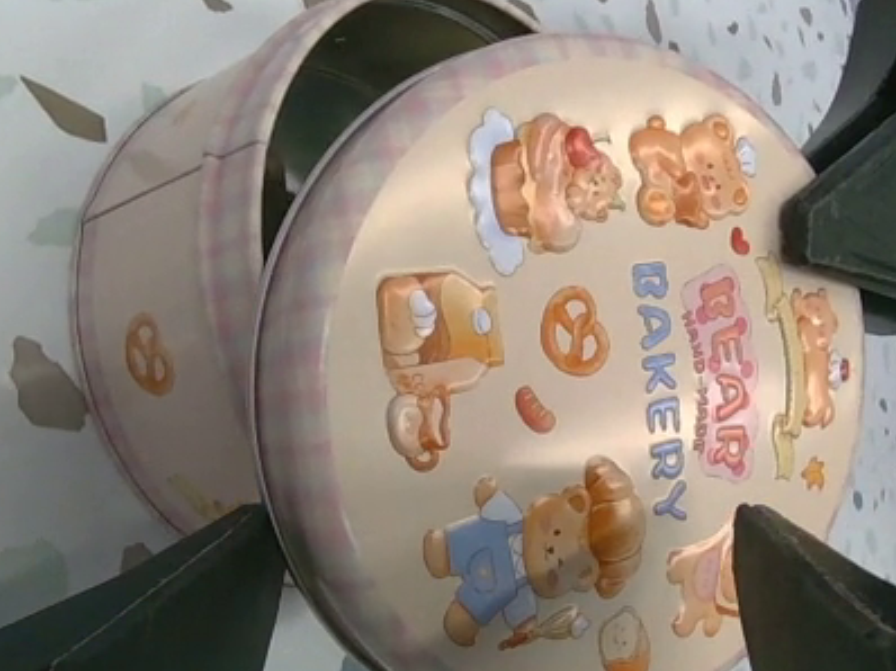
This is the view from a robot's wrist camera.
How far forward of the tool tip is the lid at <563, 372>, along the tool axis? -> 2.1 cm
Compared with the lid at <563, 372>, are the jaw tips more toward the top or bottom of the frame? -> bottom
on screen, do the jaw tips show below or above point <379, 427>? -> below
